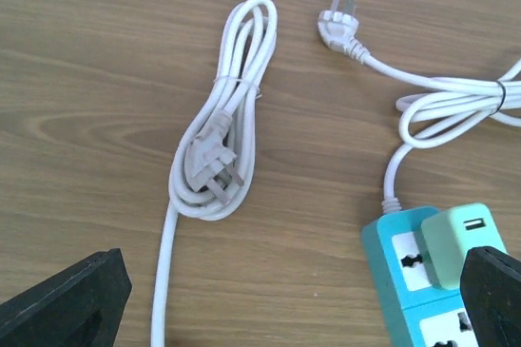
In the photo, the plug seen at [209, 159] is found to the left of the gripper.
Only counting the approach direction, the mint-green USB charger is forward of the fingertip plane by 9 cm.
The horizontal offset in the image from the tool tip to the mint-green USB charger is 9 cm right.
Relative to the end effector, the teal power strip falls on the right.
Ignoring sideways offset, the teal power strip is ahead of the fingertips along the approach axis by 11 cm.
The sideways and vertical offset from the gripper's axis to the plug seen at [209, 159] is 5 cm left and 4 cm down.
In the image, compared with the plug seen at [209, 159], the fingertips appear lower.
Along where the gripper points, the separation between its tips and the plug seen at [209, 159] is 13 cm.
